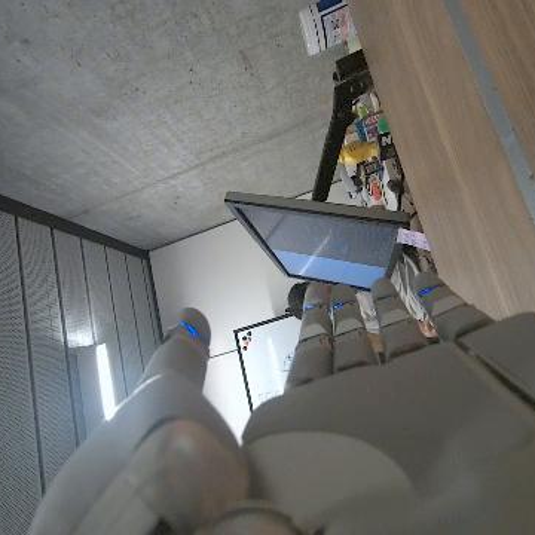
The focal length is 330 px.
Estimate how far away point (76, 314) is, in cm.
183.6
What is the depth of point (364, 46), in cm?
52.7
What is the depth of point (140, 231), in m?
2.352
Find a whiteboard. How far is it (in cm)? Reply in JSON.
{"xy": [266, 341], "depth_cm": 208.7}
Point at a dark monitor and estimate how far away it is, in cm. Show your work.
Pixel: (329, 242)
Edges: (250, 234), (399, 252)
Apparent span = √((399 - 250)² + (252 - 234)²) = 150 px
True span ≈ 36.4 cm
Depth = focal length × true span / apparent span = 330 × 36.4 / 150 = 80.1 cm
